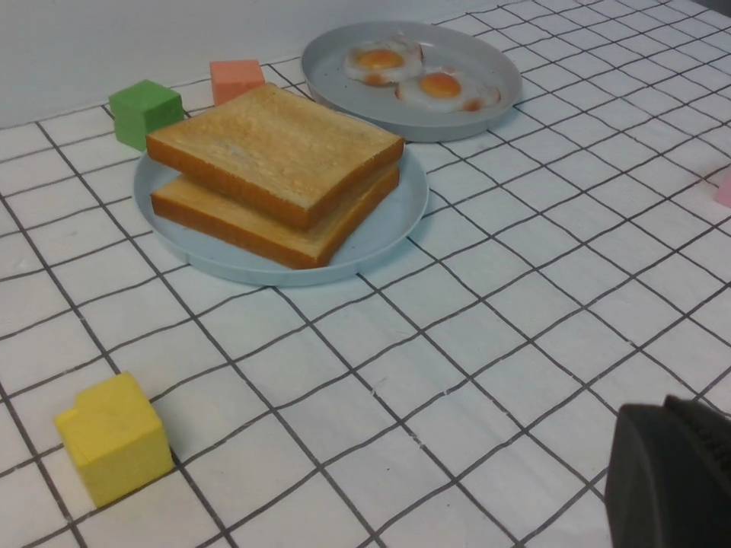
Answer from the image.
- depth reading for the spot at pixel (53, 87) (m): 0.52
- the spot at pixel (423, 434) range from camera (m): 0.33
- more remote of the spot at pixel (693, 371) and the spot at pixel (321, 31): spot at pixel (321, 31)
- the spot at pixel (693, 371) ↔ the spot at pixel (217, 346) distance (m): 0.26
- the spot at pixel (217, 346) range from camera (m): 0.37
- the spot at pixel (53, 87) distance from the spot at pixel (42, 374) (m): 0.26
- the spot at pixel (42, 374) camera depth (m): 0.34
